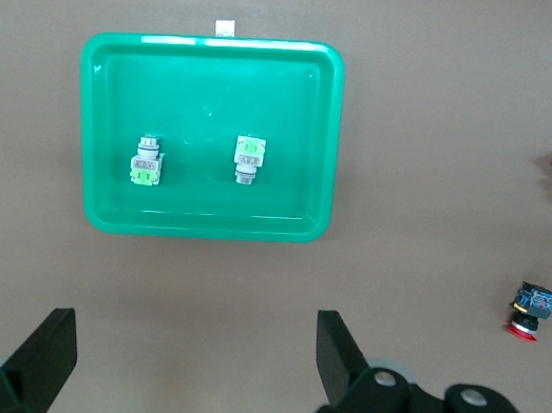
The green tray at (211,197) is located 0.41 metres from the end effector's fingertips.
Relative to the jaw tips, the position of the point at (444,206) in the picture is higher.
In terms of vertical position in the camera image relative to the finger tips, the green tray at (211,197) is further up.
